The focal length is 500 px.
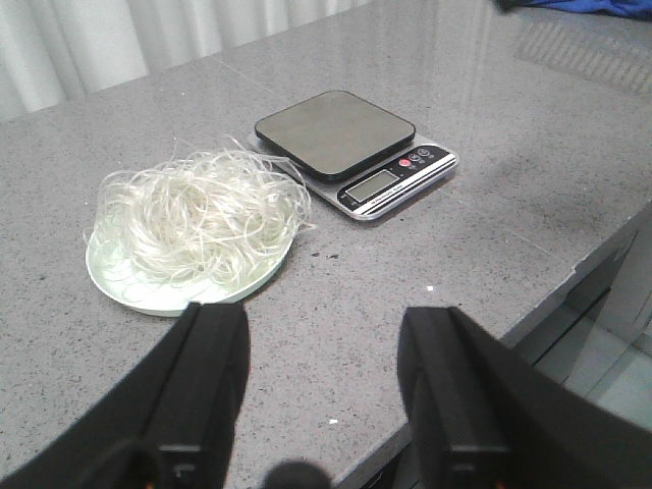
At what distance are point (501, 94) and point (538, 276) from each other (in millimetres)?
329

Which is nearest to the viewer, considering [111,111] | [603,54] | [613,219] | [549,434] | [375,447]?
[549,434]

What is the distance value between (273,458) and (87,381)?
0.493 ft

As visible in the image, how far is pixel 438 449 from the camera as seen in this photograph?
83 mm

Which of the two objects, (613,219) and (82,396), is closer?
(82,396)

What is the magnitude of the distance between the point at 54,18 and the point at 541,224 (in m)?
0.667

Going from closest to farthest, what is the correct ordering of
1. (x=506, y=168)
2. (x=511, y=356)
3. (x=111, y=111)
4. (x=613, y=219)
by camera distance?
(x=511, y=356)
(x=613, y=219)
(x=506, y=168)
(x=111, y=111)

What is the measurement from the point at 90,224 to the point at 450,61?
1.784 ft

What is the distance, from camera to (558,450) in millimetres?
66

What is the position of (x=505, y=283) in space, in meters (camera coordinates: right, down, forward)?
(0.147, 0.051, 0.412)

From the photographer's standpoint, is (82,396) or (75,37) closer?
(82,396)

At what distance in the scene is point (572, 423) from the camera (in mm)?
71

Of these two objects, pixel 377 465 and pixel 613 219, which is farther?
pixel 613 219

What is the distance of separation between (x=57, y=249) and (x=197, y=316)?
428 mm

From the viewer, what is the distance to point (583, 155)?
0.547 m

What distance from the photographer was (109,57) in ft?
2.377

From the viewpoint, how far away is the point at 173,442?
0.074m

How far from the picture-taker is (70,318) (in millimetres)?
405

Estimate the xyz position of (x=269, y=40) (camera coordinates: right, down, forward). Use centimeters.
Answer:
(-9.7, -30.8, 84.9)

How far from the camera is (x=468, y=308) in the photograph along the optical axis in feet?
1.295

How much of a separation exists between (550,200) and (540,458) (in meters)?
0.465

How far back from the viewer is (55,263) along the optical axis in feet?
1.493

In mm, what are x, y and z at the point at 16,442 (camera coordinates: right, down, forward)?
(-203, 144, 328)
